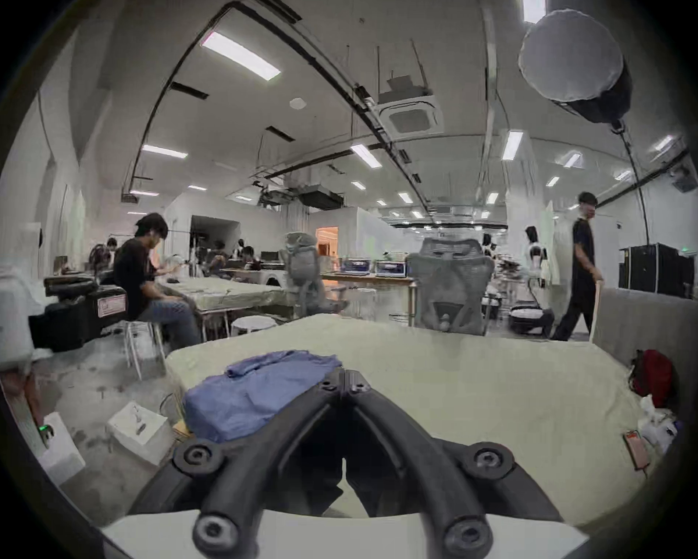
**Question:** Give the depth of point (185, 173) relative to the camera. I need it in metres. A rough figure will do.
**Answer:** roughly 5.2m

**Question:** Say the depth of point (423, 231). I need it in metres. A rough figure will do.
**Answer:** roughly 8.2m

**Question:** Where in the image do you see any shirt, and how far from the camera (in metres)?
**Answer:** (255, 390), 0.5m

